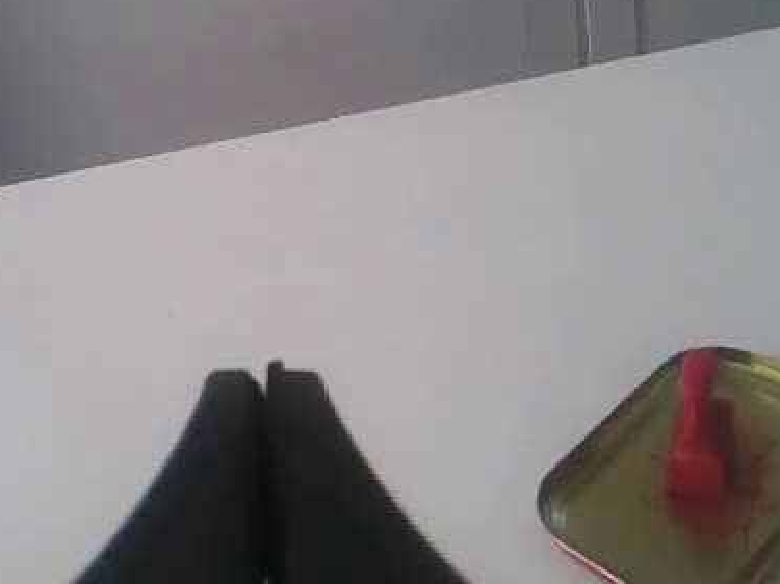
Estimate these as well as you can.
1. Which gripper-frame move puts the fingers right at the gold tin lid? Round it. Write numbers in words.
sixteen centimetres right, nineteen centimetres down, twenty centimetres forward
